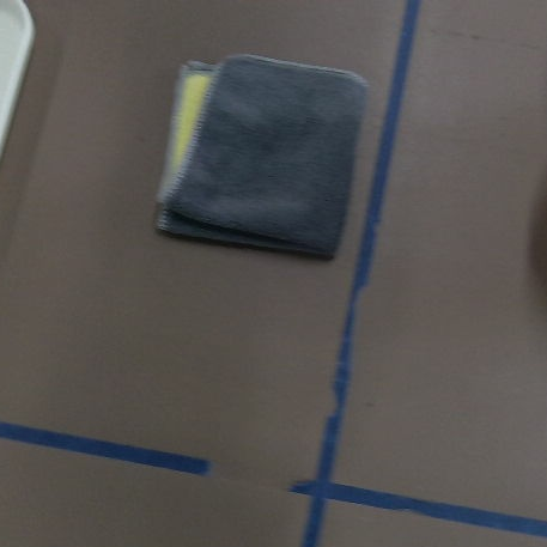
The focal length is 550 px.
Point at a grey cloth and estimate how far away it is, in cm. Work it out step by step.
Position in the image: (260, 155)
Endpoints: (245, 247), (278, 59)
Size in pixels = √((278 - 245)² + (247 - 59)²) = 191 px
Physical size ≈ 13.3 cm
Distance = focal length × physical size / size in pixels = 550 × 13.3 / 191 = 38.3 cm
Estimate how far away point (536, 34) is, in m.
0.40
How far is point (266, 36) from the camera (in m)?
0.40
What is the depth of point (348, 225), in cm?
37.5
